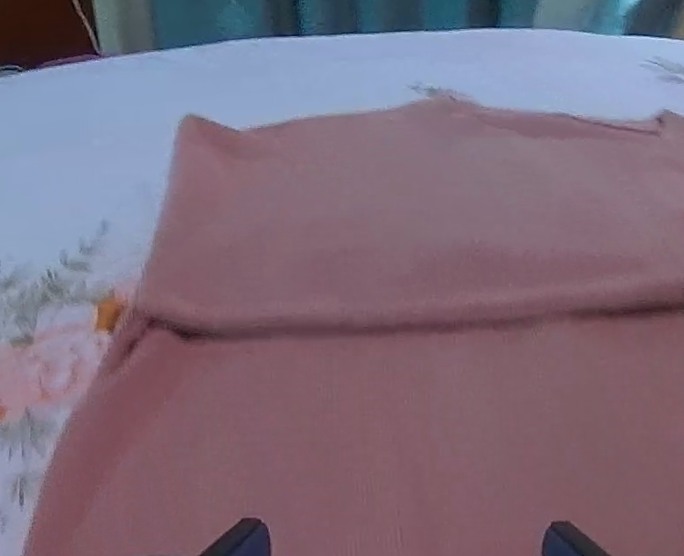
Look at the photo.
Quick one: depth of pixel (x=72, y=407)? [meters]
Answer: 0.240 meters
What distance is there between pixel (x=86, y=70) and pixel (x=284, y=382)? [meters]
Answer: 0.519 meters
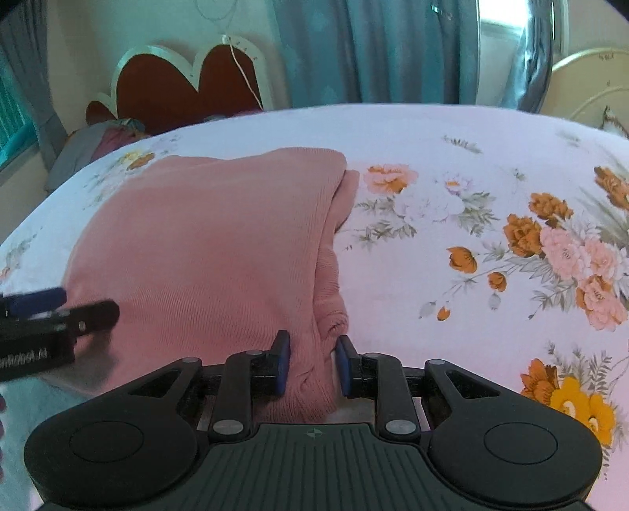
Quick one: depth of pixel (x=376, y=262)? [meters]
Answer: 0.176 meters
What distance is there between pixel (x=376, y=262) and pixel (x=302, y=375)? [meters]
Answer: 0.087 meters
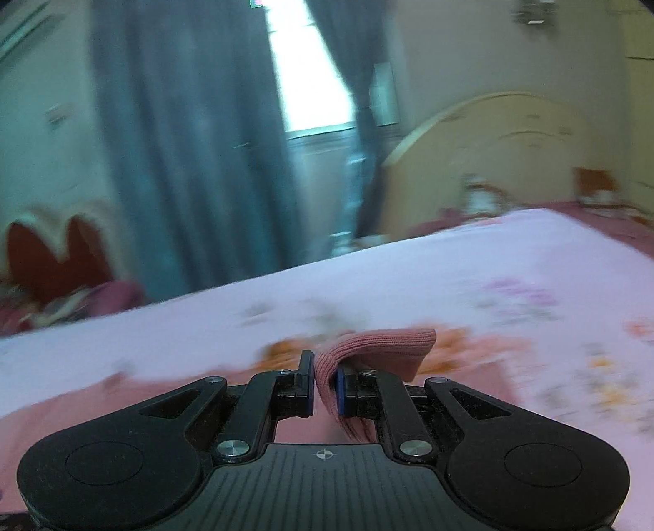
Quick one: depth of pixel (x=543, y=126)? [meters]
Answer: 1.261 meters
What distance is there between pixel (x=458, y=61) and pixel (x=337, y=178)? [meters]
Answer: 0.871 meters
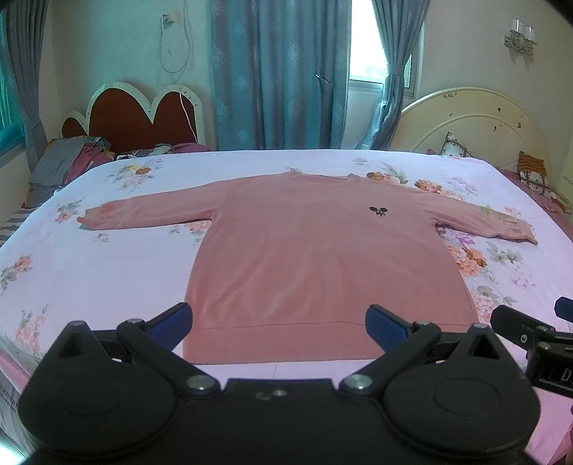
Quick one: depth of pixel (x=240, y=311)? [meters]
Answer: 0.384 meters
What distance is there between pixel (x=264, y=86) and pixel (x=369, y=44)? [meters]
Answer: 0.744 meters
